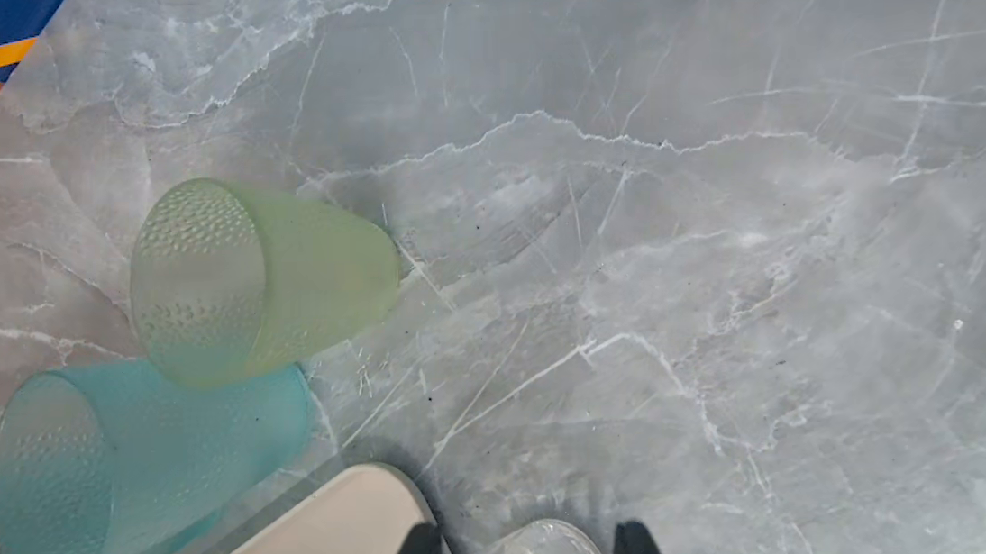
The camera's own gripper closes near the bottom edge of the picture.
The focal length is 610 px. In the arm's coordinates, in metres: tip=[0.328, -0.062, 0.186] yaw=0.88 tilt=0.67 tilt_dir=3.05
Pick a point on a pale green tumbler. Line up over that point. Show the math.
Pale green tumbler: pixel (266, 276)
Where the gripper would land: (702, 363)
Error right in the picture ≈ -0.141 m
Error up in the picture ≈ 0.035 m
Picture right, in the arm's axes = (cos(yaw), sin(yaw)) = (cos(0.88), sin(0.88)) = (0.637, 0.771)
Picture up, in the arm's axes = (-sin(yaw), cos(yaw)) = (-0.771, 0.637)
Move = error right × picture right + error up × picture up = -0.141 × (0.637, 0.771) + 0.035 × (-0.771, 0.637) = (-0.117, -0.086) m
Goal = tip + move = (0.328, -0.062) + (-0.117, -0.086) = (0.211, -0.148) m
Distance to move = √((-0.117)² + (-0.086)²) = 0.145 m
Already lined up (within 0.02 m)? 0.145 ≥ 0.02, so no
